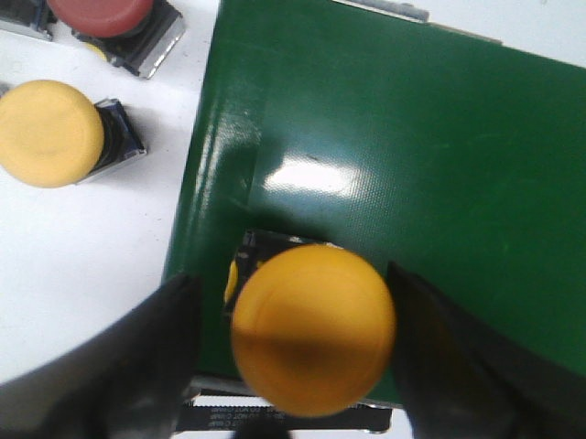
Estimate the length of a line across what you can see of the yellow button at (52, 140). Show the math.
Actual span ≈ 3.8 cm
Endpoints: (52, 80), (52, 187)
Span in the image = 187 − 80 = 107 px
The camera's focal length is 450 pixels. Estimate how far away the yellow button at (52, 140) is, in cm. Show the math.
Distance from the camera = focal length × actual span / span in the image = 450 × 3.8 / 107 = 16.0 cm
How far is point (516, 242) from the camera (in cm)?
18.6
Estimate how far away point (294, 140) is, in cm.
17.4
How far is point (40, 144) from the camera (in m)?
0.16
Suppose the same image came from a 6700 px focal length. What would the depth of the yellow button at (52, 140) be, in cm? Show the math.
Distance from the camera = focal length × actual span / span in the image = 6700 × 3.8 / 107 = 237.9 cm
